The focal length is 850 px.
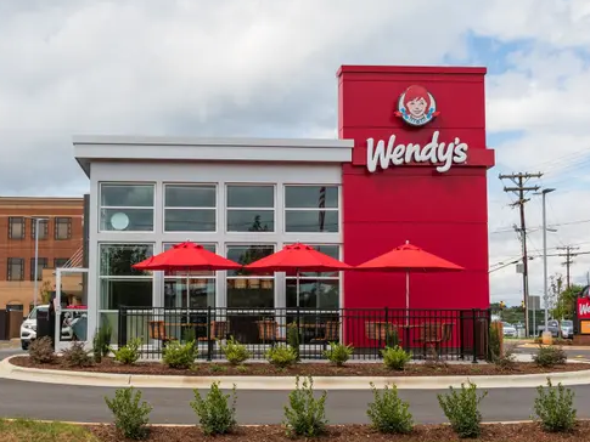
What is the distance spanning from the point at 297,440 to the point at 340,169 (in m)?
15.5

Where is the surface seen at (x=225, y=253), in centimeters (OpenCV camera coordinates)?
(-201, 94, 2478)

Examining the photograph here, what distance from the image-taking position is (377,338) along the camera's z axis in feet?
70.4

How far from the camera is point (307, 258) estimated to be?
2171 centimetres

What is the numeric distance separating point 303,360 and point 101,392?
597 centimetres

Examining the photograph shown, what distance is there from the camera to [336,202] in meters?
25.4

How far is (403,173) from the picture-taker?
25.3 m

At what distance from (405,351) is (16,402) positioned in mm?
8616

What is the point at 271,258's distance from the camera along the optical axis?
2190 centimetres

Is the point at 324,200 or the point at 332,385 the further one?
the point at 324,200

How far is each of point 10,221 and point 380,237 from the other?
6116 centimetres

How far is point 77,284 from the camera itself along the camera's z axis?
170 ft

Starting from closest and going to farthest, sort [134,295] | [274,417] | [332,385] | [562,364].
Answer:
[274,417], [332,385], [562,364], [134,295]

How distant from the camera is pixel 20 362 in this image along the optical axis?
66.7 feet

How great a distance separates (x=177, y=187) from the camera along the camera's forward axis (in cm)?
2501

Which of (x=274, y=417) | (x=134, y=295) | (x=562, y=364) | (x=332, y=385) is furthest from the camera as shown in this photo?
(x=134, y=295)

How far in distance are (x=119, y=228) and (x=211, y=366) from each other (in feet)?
24.5

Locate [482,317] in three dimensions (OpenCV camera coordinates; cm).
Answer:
(458, 237, 2053)

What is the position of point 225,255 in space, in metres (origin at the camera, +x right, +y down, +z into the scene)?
(-2.01, 1.01, 24.78)

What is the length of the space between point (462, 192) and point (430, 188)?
101 cm

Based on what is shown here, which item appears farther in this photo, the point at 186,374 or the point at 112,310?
the point at 112,310

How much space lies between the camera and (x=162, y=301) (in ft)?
79.6
